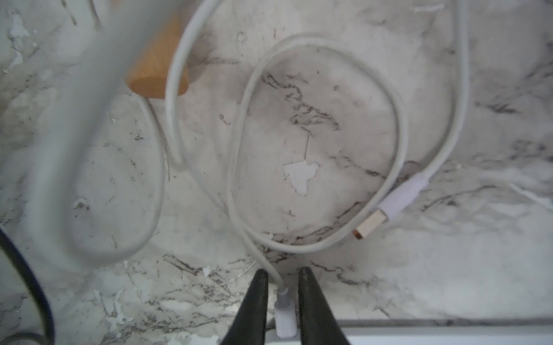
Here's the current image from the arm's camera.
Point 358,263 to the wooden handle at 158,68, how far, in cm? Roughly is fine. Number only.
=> 12
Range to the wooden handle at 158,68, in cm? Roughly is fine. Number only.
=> 7
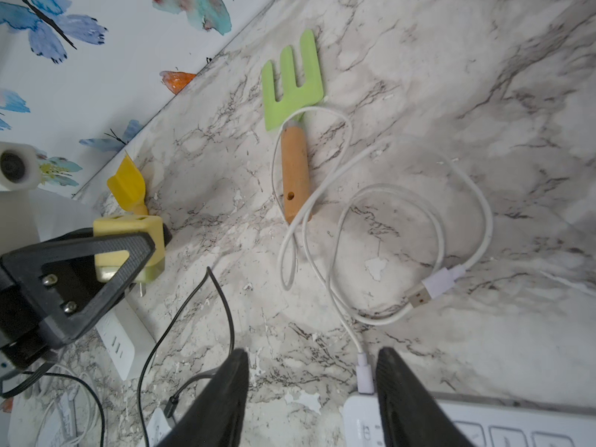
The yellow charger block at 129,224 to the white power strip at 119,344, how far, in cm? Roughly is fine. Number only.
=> 23
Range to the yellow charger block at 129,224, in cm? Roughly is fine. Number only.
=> 17
